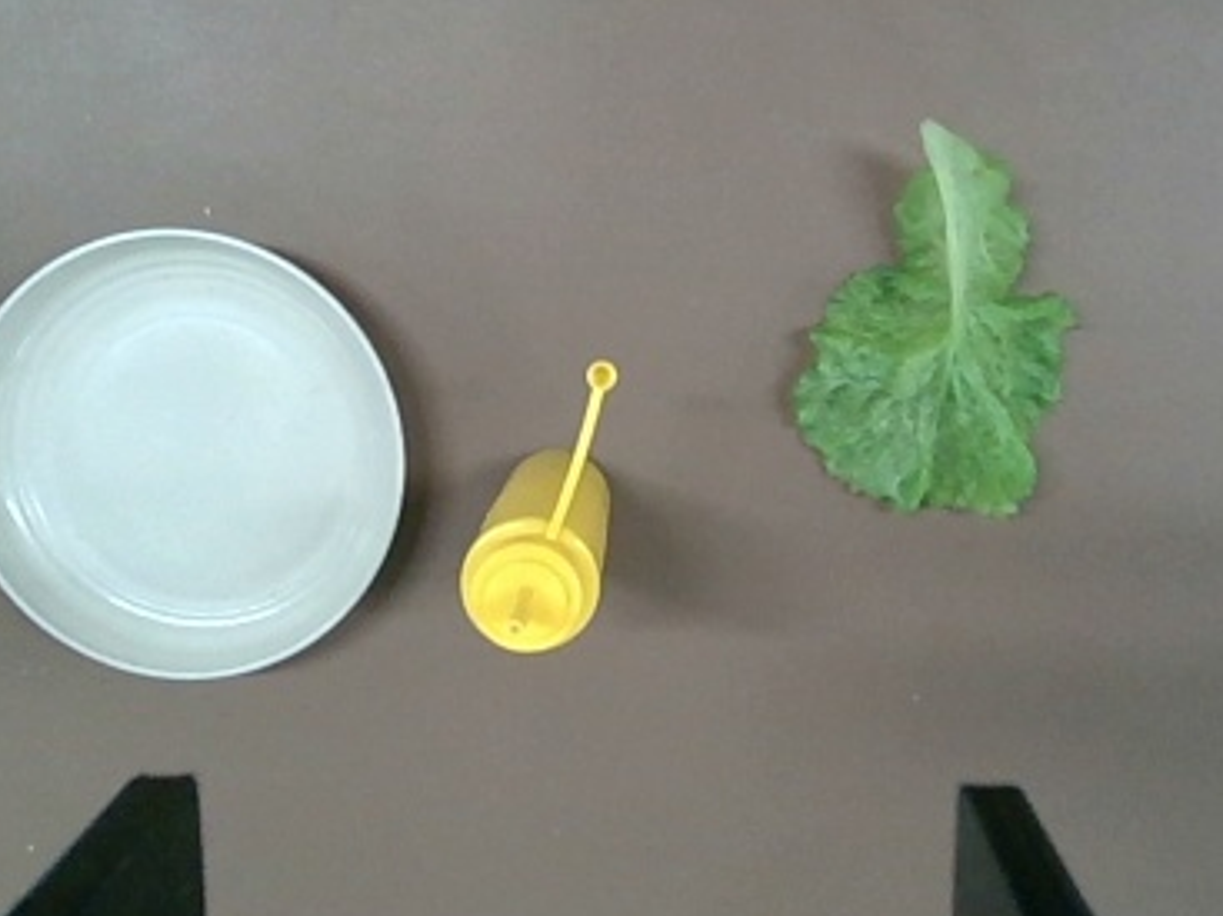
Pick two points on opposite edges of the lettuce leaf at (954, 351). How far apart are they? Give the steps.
Physical size ≈ 13.6 cm
Endpoints: (875, 497), (1025, 222)
Size in pixels = √((1025 − 875)² + (497 − 222)²) = 313 px
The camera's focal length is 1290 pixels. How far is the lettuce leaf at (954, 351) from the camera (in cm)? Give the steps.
Distance = focal length × physical size / size in pixels = 1290 × 13.6 / 313 = 56.1 cm
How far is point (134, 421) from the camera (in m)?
0.58
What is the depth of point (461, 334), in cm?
57.6
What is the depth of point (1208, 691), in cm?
59.0
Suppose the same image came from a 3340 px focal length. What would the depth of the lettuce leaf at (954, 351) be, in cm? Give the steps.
Distance = focal length × physical size / size in pixels = 3340 × 13.6 / 313 = 145.1 cm
